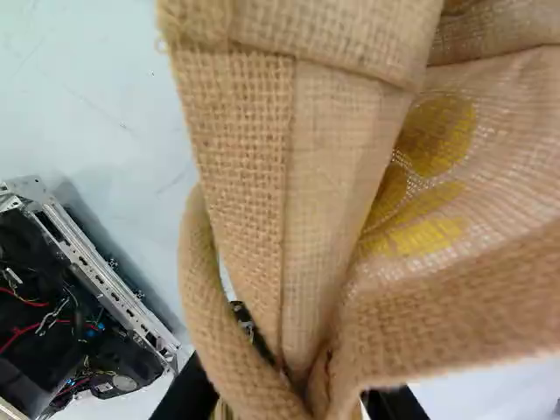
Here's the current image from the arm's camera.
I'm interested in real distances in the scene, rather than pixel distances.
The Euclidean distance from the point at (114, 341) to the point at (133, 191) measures 0.334 meters.
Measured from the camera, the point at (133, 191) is 0.455 meters away.
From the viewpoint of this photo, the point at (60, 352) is 0.406 meters away.
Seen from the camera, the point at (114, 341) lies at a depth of 0.455 meters.
